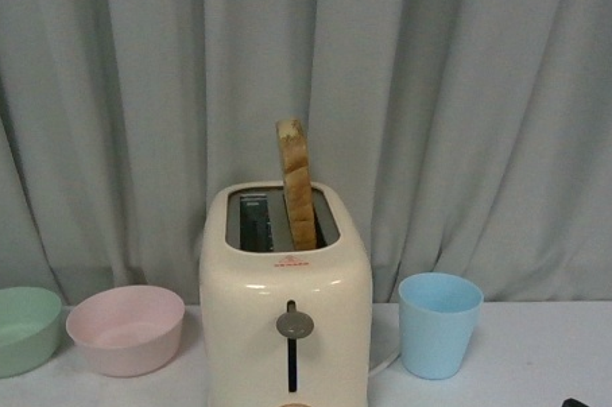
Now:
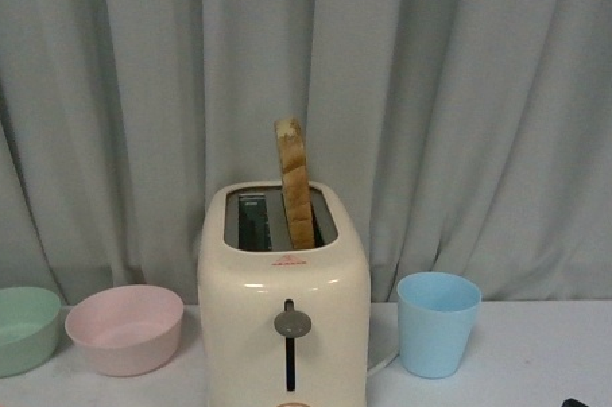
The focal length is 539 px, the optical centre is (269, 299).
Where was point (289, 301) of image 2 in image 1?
[291, 302]
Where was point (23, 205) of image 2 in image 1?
[24, 205]
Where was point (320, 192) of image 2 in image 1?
[322, 192]
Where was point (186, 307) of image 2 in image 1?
[187, 308]
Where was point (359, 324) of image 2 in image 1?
[361, 325]
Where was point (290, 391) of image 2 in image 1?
[292, 392]
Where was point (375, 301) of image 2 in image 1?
[376, 301]
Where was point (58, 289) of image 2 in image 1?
[59, 289]
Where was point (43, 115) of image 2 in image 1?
[45, 115]
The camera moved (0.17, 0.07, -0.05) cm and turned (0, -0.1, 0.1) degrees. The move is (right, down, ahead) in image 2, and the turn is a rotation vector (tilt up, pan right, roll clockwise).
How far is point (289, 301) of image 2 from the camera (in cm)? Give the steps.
Same point in image 1: (291, 302)
Lens distortion: small
Without the rotation = (291, 302) rotated by (0, 0.1, -0.1) degrees = (292, 302)
Parallax in x = 292 − 289 = 3 px, too small to triangulate
Depth by eye ≈ 35.9 cm
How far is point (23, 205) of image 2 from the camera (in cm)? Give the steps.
Same point in image 1: (24, 205)
Lens distortion: small
Without the rotation = (24, 205) rotated by (0, 0.1, -0.1) degrees = (25, 206)
Parallax in x = 25 − 23 = 2 px, too small to triangulate
Depth by eye ≈ 56.0 cm
